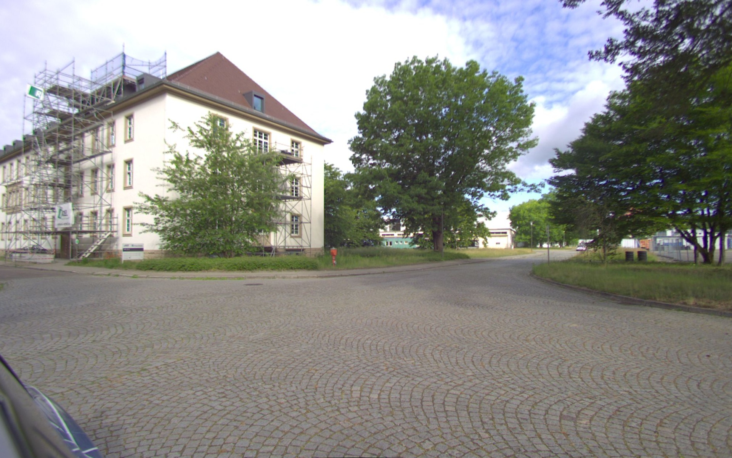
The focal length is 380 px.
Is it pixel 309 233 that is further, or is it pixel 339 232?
pixel 339 232

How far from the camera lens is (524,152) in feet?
116

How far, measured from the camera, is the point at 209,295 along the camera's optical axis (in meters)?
10.7

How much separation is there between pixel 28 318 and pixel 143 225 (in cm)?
2192

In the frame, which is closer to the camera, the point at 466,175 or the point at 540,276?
the point at 540,276

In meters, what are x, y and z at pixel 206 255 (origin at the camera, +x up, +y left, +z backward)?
(-1.77, 10.09, -24.88)

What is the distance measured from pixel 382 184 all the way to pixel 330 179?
2618 cm

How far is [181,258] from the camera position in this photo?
22.6 meters

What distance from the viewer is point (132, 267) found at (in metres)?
22.7

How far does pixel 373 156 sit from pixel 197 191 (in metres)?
18.4

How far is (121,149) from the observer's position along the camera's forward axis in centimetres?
2964

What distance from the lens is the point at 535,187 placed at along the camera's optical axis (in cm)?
3333

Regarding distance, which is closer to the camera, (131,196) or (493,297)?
(493,297)

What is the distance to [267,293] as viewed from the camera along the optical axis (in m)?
11.4

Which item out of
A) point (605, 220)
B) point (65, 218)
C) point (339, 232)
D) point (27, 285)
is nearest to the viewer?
point (27, 285)

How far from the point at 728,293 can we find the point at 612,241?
45.2 ft

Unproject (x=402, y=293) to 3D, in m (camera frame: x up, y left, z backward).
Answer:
(-1.96, -1.28, -11.64)

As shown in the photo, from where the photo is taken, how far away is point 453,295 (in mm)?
10986

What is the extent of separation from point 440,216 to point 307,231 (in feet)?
44.2

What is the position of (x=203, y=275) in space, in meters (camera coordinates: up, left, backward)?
(-2.34, 7.94, -19.24)

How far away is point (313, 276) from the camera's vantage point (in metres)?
19.1

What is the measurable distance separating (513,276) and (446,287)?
7756 millimetres

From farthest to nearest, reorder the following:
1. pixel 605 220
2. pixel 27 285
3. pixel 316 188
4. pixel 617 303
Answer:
1. pixel 316 188
2. pixel 605 220
3. pixel 27 285
4. pixel 617 303
